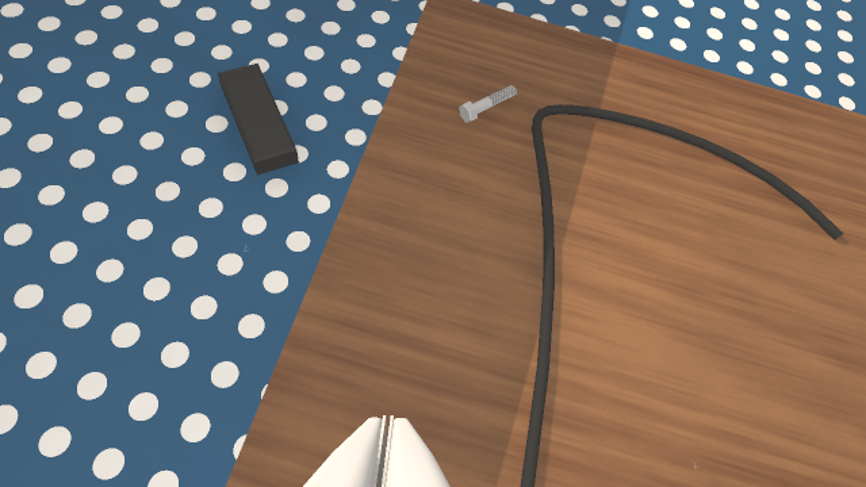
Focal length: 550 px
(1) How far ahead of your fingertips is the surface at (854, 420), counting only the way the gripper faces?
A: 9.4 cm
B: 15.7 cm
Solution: A
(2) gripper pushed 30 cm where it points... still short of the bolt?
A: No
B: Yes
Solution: A
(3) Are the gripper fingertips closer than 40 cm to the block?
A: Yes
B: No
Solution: A
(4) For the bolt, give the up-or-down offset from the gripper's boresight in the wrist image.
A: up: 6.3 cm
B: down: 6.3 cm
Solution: A
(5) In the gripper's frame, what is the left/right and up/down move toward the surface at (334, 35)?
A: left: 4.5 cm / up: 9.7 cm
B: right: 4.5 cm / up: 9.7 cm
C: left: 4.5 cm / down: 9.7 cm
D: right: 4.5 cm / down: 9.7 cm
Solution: A
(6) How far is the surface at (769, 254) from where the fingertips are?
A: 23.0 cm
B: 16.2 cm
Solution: A
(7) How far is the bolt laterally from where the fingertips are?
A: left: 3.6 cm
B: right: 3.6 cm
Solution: B
